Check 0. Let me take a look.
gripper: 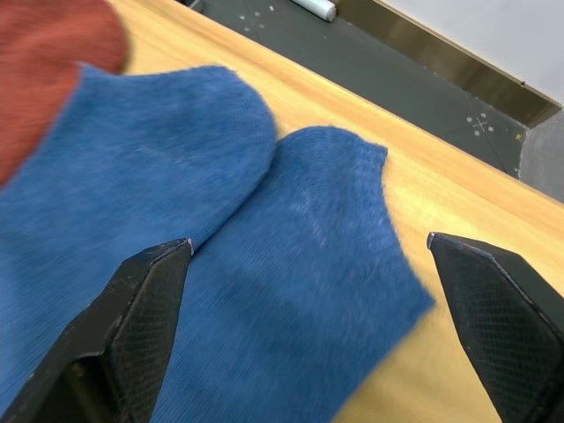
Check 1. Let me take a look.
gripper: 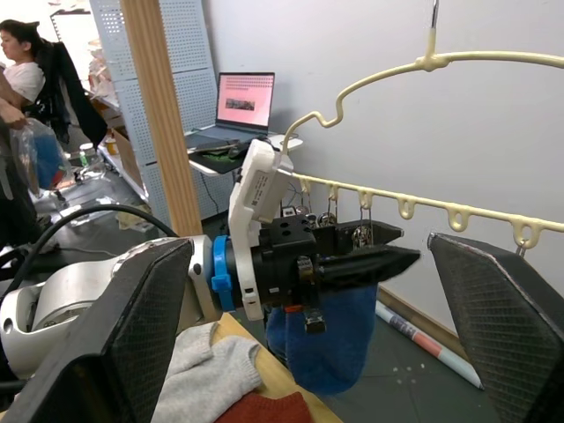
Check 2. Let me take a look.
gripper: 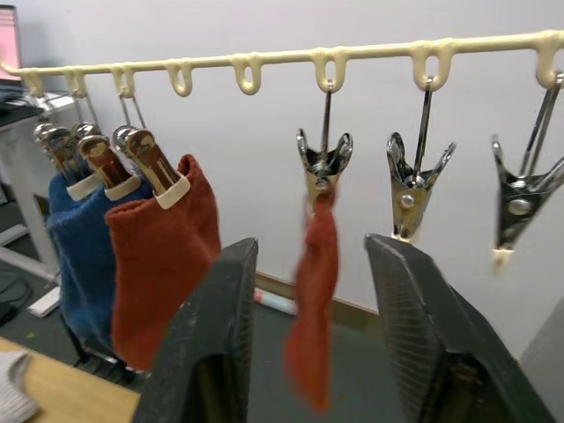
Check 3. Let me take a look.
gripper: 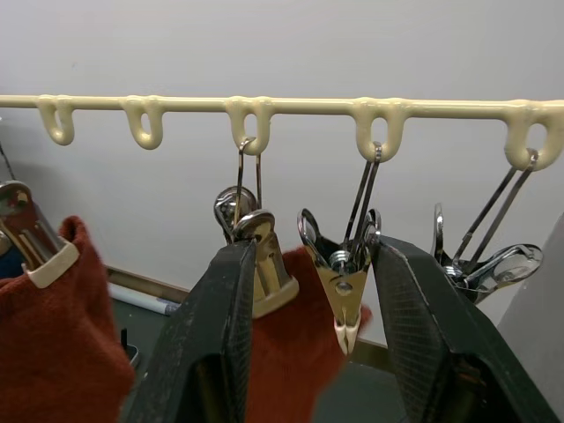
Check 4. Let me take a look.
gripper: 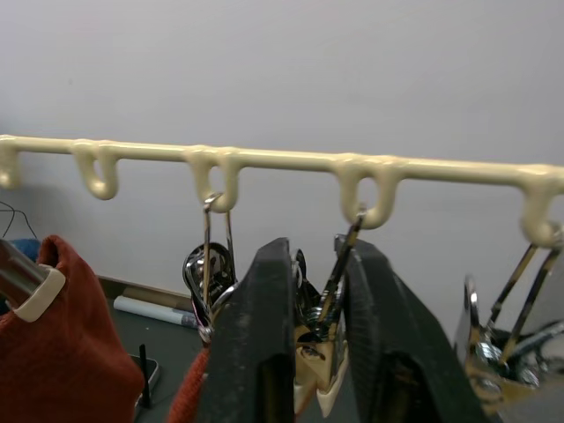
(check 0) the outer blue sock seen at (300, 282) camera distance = 16.4cm
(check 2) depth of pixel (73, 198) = 24.6cm
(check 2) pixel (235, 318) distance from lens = 6.6cm
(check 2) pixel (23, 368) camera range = 36.1cm
